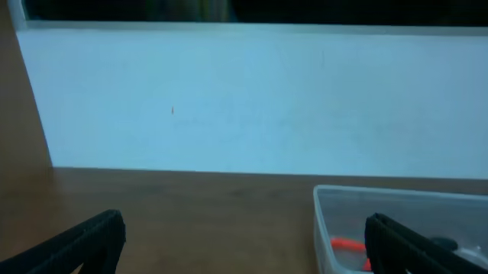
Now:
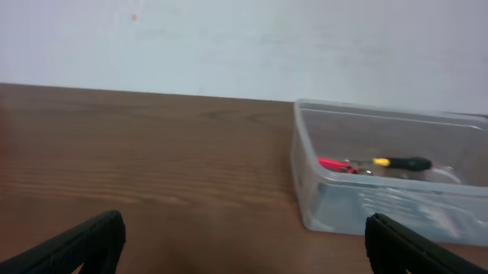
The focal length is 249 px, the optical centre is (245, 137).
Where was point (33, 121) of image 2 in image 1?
[87, 205]
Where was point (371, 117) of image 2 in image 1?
[387, 200]
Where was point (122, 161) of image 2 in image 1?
[161, 245]
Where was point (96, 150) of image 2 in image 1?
[139, 234]
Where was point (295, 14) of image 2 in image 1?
[309, 102]
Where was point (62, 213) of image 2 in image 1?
out of view
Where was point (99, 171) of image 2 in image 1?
[142, 256]
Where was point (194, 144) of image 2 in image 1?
[223, 225]
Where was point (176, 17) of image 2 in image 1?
[207, 109]
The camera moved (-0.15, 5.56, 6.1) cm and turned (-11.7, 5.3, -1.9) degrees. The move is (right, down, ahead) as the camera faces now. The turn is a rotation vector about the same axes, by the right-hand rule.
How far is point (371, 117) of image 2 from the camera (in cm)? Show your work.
Same point in image 1: (387, 200)
Lens distortion: small
Without the rotation = (387, 200) rotated by (11.7, -5.3, 1.9) degrees = (353, 150)
Disparity in y = 150 − 117 = 33 px
Pixels from centre = 150 − 137 = 13 px
Depth = (focal length × move down − pixels from centre × move ahead) / disparity = (249 × 5.56 − 13 × 6.1) / 33 = (1384.44 − 79.3) / 33 = 1305.14 / 33 = 39.5 cm
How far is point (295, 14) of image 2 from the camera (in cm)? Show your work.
Same point in image 1: (309, 102)
Lens distortion: small
Without the rotation = (309, 102) rotated by (11.7, -5.3, 1.9) degrees = (289, 51)
Disparity in y = 51 − 14 = 37 px
Pixels from centre = 51 − 137 = -86 px
Depth = (focal length × move down − pixels from centre × move ahead) / disparity = (249 × 5.56 − (-86) × 6.1) / 37 = (1384.44 − (-524.6)) / 37 = 1909.04 / 37 = 51.6 cm
